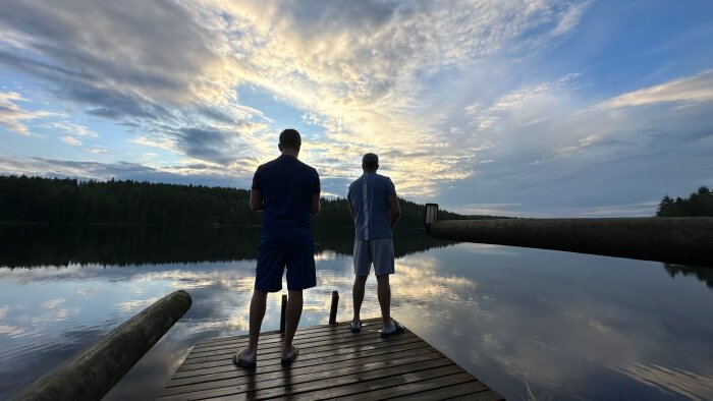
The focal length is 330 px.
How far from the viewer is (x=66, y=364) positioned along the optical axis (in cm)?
171

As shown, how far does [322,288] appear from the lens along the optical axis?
19.9m

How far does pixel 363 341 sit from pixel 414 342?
0.80 meters

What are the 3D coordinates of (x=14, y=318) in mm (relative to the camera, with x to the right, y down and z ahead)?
(-12736, 4384, 12469)

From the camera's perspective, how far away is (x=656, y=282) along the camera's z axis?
98.5ft

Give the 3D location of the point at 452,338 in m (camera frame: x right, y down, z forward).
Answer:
(3.46, 4.96, 12.02)

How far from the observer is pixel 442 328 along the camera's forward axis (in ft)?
42.9

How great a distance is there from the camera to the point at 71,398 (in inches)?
61.2

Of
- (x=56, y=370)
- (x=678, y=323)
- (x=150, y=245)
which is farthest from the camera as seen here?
(x=150, y=245)

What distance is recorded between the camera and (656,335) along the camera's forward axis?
543 inches

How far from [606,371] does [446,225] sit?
32.4 feet

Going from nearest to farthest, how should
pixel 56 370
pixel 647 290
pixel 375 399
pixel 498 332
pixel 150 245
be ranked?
pixel 56 370 → pixel 375 399 → pixel 498 332 → pixel 647 290 → pixel 150 245

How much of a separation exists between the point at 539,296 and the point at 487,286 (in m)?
3.30

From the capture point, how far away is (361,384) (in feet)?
12.8

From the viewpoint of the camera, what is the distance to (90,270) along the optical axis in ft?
78.7

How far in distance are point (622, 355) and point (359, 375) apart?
11.9m

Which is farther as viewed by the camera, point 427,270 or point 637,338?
point 427,270

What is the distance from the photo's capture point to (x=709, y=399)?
27.4 feet

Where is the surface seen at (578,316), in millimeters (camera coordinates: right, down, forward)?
(10812, 5642, 16328)

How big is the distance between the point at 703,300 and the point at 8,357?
113 ft

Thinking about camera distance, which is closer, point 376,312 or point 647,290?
point 376,312

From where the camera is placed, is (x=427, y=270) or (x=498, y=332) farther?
(x=427, y=270)

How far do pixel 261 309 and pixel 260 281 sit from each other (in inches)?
14.0
